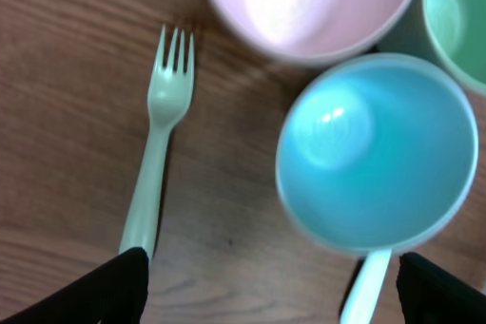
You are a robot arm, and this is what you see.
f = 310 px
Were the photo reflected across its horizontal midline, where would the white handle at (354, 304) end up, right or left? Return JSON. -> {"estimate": "right"}
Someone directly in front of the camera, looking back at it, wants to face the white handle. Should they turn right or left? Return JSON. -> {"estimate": "left"}
